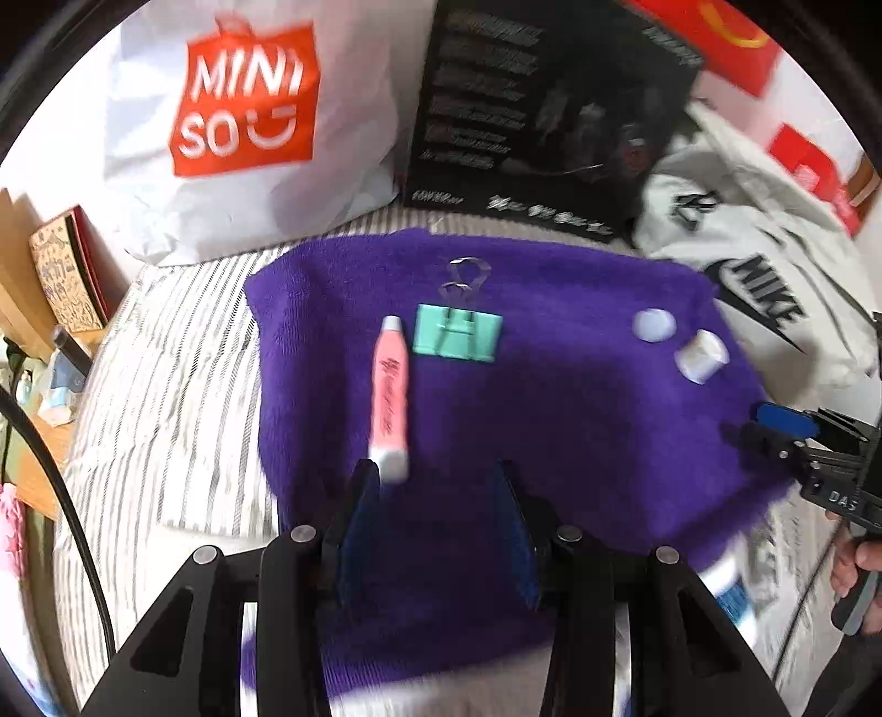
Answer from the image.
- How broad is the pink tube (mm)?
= 17
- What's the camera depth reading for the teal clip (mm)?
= 176
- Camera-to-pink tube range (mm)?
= 154
